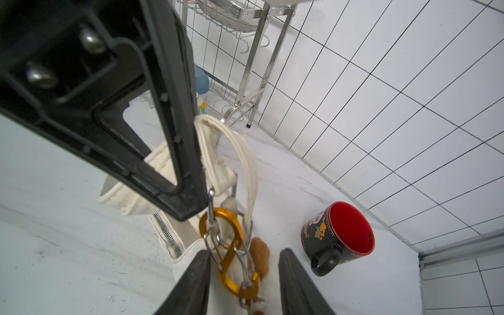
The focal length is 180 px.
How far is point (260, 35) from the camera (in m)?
0.32
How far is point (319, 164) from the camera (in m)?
0.61
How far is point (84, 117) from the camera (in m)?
0.07
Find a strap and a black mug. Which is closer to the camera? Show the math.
Strap: pixel (221, 176), depth ~ 8.6 cm
Black mug: pixel (326, 243), depth ~ 35.9 cm
Compare the depths: 8.6 < 35.9
Answer: strap
